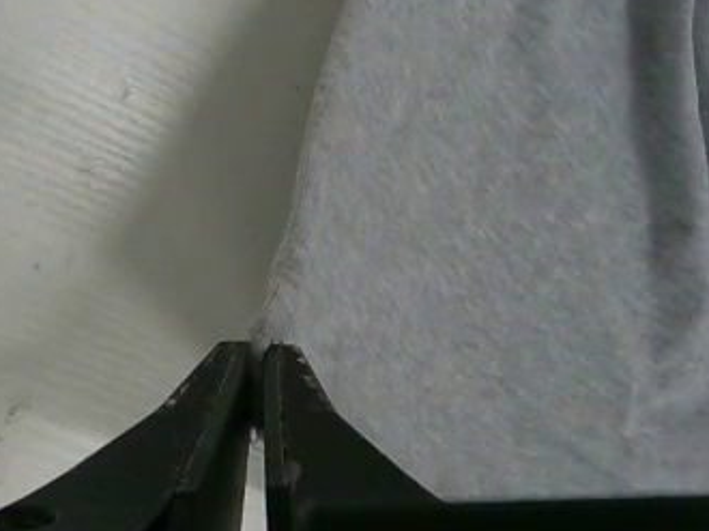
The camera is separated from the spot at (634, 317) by 11.4 inches.
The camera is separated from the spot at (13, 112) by 7.1 inches.
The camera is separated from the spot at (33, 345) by 7.2 inches.
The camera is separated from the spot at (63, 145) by 7.3 inches.
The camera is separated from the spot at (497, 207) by 10.0 inches.
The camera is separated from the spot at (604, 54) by 11.0 inches.
